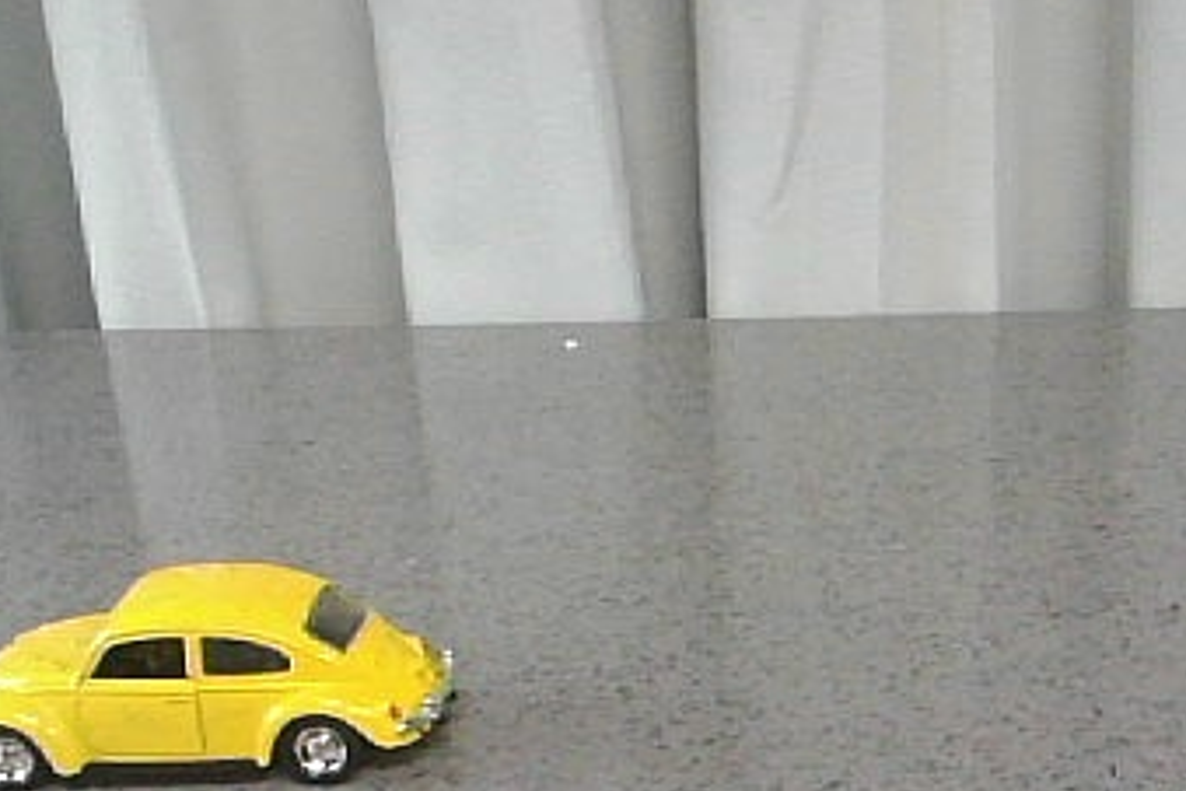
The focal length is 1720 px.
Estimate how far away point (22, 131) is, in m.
0.749
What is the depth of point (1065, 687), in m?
0.425
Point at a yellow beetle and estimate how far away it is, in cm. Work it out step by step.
Location: (250, 663)
Endpoints: (190, 565), (195, 760)
Apparent size = √((195 − 190)² + (760 − 565)²) = 195 px
Actual size ≈ 4.6 cm
Distance = focal length × actual size / apparent size = 1720 × 4.6 / 195 = 40.6 cm
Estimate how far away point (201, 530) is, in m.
0.538
